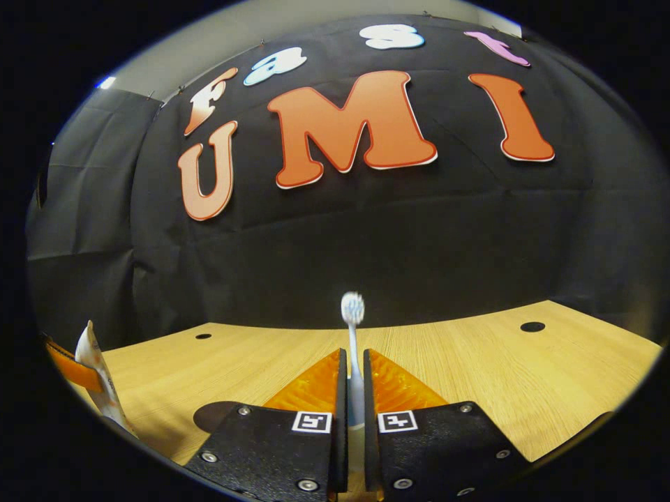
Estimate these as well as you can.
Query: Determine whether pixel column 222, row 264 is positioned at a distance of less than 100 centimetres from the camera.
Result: Yep.
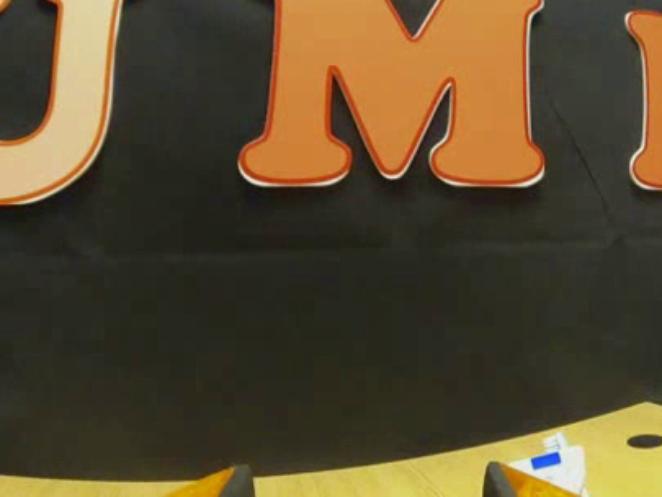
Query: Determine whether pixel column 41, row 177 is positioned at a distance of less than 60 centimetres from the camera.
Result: Yep.
